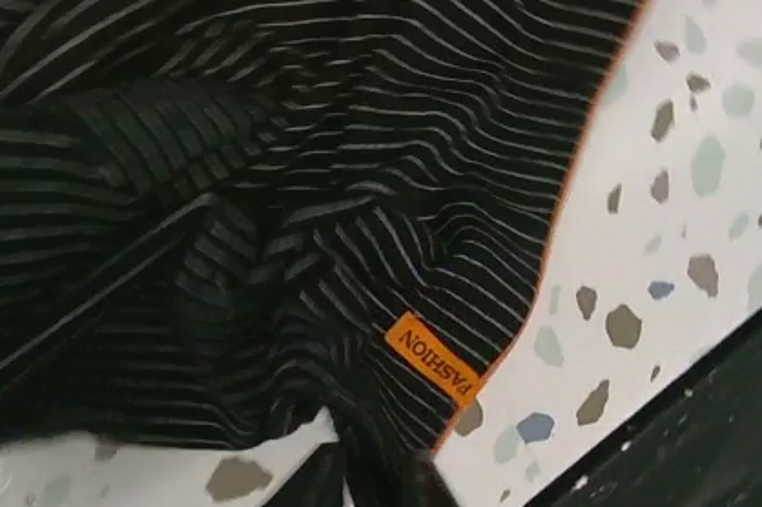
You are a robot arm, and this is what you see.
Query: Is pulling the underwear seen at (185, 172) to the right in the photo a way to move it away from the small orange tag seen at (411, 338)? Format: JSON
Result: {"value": "no"}
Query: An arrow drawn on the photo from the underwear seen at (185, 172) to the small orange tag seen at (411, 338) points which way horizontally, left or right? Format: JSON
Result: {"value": "right"}
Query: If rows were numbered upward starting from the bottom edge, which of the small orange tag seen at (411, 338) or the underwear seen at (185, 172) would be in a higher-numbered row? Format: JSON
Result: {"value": "the underwear"}
